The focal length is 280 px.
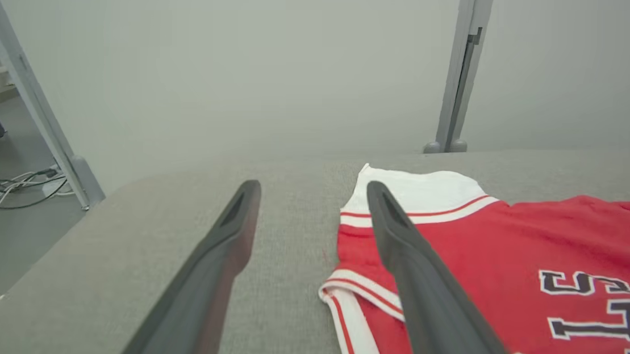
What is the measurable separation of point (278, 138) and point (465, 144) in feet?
1.600

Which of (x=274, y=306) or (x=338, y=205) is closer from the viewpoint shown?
(x=274, y=306)

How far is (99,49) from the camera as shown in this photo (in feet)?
2.057

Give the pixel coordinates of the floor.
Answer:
(9,240)

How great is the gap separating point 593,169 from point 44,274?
0.629 m

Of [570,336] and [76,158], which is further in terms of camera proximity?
[76,158]

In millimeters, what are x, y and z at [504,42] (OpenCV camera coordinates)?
(410, -293, 576)

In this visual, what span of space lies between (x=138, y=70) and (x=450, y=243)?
29.10 inches

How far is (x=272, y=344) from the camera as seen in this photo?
0.628ft

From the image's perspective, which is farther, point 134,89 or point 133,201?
point 134,89

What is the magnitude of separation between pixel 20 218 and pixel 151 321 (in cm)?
139.8

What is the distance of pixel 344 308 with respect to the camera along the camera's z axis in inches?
7.92

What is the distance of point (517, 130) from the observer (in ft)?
2.262

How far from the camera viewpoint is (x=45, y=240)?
0.884m

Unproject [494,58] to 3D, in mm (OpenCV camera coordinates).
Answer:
(400, -264, 597)

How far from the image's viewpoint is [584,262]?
0.690 feet

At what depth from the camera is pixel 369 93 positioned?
2.128ft

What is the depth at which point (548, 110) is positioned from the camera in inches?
25.77
